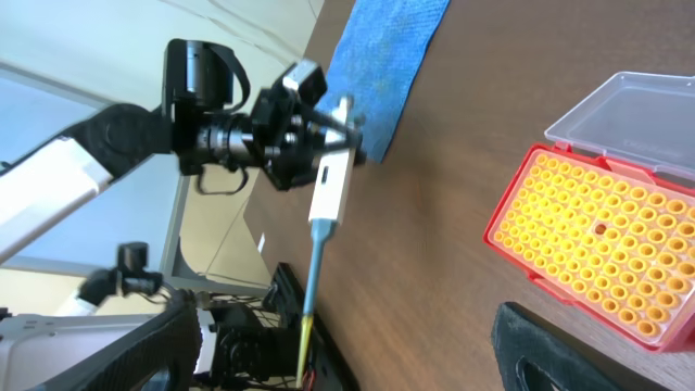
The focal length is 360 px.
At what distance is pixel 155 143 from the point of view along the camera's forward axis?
1.138 feet

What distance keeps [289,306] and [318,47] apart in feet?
1.885

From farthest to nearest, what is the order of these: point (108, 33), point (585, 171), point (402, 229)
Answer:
point (108, 33)
point (402, 229)
point (585, 171)

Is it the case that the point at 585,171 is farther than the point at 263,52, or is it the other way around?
the point at 263,52

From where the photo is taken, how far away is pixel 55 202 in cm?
31.9

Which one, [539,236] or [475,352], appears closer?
[539,236]

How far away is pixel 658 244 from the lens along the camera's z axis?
190 millimetres

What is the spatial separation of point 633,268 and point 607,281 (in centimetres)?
1.5

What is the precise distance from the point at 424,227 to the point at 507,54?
20.6 cm

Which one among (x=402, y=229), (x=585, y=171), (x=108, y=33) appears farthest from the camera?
(x=108, y=33)

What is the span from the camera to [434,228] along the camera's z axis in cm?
39.9

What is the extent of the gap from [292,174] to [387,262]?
17.6 cm

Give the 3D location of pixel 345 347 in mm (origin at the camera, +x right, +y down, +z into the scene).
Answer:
(1, 201, 478)

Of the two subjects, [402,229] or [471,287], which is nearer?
[471,287]

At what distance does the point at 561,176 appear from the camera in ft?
0.787

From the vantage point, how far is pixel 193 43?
0.360 meters

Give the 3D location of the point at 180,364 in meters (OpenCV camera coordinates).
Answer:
(-0.041, 0.042, 0.089)

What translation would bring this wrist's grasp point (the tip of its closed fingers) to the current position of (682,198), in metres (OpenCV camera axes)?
(0.177, -0.030, 0.086)

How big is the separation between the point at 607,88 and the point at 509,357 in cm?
27.2

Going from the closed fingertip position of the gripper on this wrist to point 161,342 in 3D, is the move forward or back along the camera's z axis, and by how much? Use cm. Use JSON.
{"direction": "back", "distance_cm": 2.0}

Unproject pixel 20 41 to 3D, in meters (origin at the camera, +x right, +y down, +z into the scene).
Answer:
(-1.111, -0.533, 1.209)

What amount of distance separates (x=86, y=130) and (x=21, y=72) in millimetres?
1346

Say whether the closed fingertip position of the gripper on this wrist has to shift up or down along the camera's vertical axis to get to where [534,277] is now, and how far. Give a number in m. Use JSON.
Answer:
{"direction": "down", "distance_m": 0.025}

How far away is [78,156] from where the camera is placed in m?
0.323

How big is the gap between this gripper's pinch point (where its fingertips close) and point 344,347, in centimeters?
41.8

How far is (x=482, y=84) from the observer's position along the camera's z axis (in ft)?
1.282

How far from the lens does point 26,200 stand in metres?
0.312
